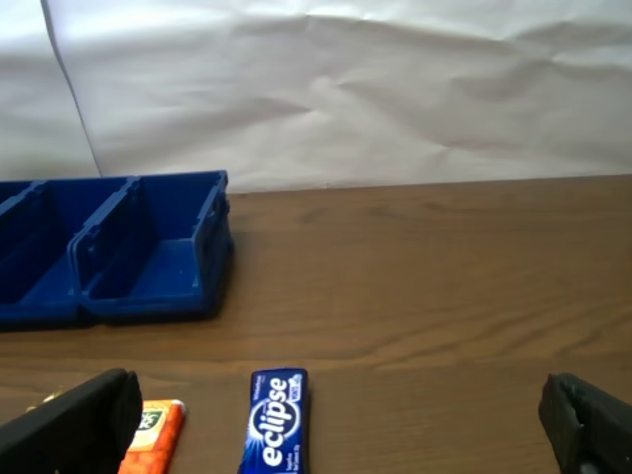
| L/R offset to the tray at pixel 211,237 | Left by 13 cm. |
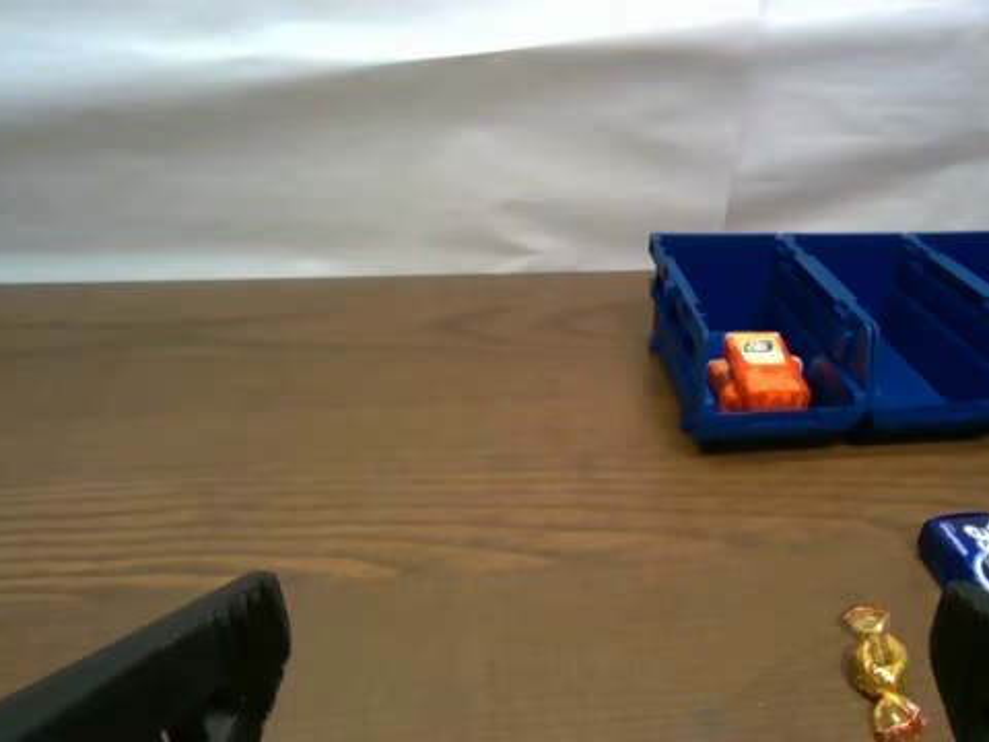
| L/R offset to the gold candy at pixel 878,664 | Right by 11 cm. |
